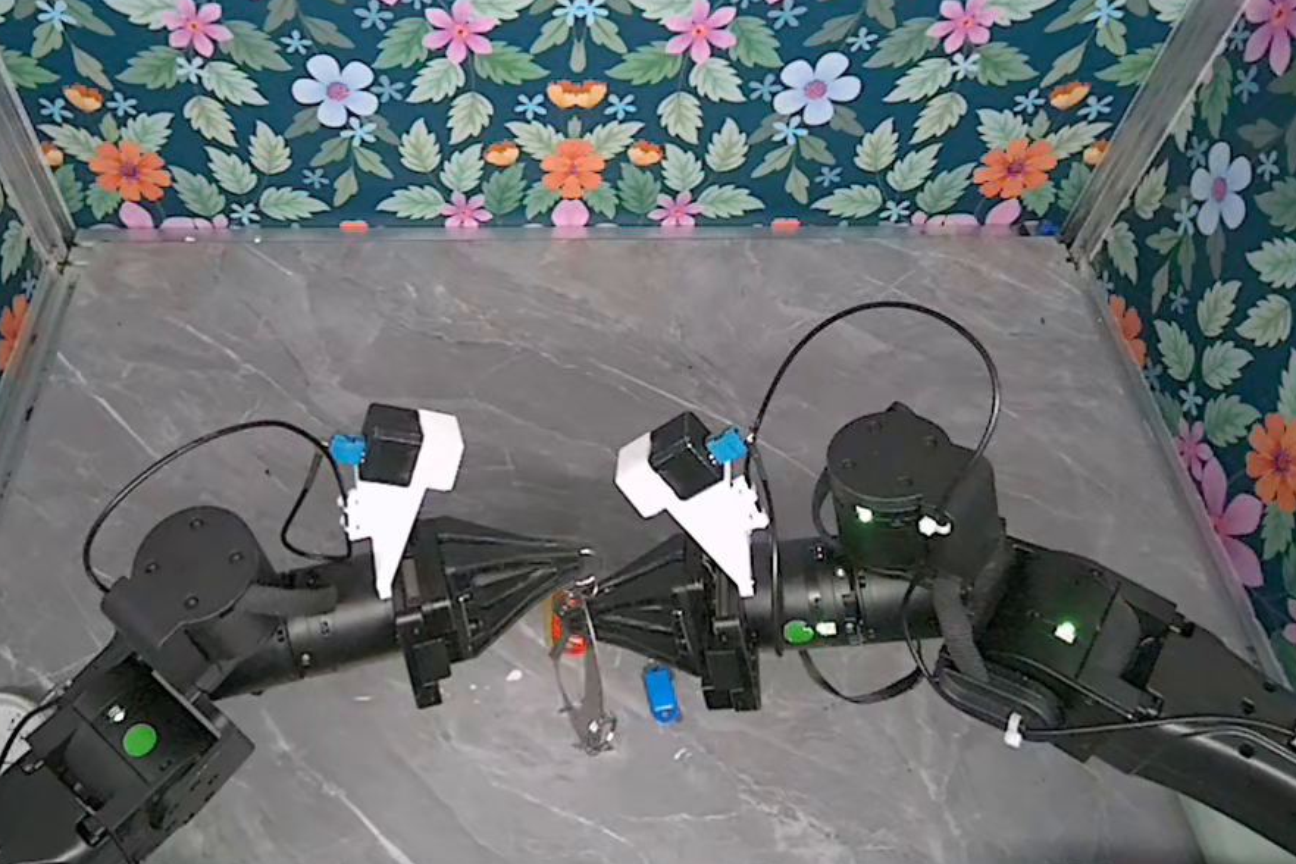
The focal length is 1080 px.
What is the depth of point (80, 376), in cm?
110.7
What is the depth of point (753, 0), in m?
1.043
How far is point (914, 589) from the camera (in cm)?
50.8
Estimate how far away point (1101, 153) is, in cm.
118.7
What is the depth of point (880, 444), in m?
0.508
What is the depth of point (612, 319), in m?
1.152
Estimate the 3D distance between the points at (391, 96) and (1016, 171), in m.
0.698
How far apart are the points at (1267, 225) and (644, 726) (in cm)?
72.1
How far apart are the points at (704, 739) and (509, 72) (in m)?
0.661
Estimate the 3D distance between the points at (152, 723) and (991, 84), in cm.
100.7
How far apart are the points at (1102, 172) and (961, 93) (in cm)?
20.3
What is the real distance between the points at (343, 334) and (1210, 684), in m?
0.848
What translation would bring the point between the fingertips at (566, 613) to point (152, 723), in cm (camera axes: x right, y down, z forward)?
-20.4, 3.2, -8.3
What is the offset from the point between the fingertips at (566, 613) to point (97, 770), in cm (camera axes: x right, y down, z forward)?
-22.4, 4.8, -9.9
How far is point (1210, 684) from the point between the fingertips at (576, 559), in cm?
29.4
